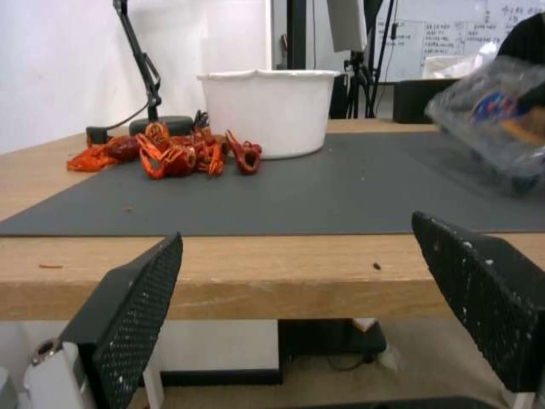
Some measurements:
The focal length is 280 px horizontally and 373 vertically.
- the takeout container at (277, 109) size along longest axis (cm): 18.0
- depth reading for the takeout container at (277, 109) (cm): 36.9
